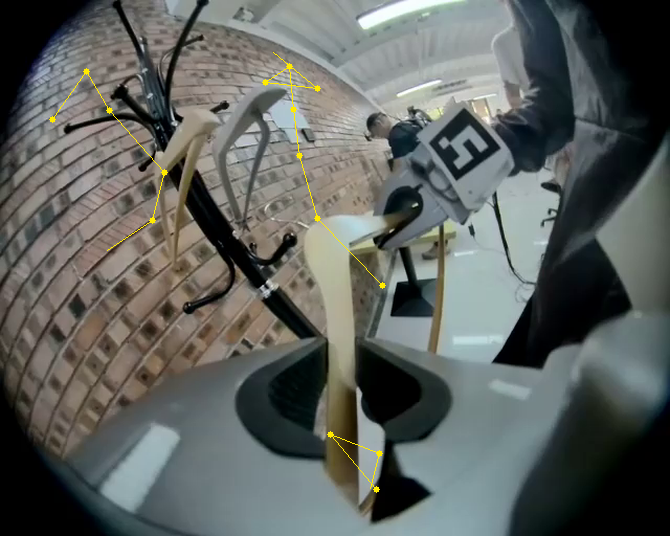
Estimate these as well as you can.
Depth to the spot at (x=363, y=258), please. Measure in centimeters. 114.9
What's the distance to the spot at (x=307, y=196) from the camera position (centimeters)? 74.2
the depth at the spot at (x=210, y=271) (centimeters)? 38.8
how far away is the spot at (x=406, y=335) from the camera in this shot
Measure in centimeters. 103.5
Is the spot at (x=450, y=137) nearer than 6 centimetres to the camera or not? no
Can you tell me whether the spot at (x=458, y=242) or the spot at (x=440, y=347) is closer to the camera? spot at (x=440, y=347)
